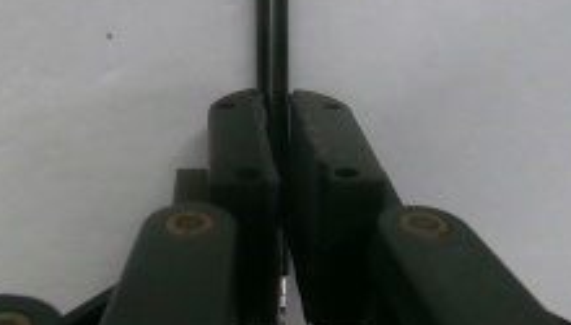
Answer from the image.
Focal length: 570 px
lens-to-spot at <304, 37> distance (centimeters):
10.6
the spot at <432, 165> depth estimate (centimeters):
11.2
camera-to-spot at <333, 167> distance (centimeters):
8.1
range the spot at <304, 37> to the spot at <102, 144> (centimeters):
4.2
camera range to the spot at <50, 295> (centimeters):
10.3
the spot at <411, 9> distance to camera (centimeters):
10.9
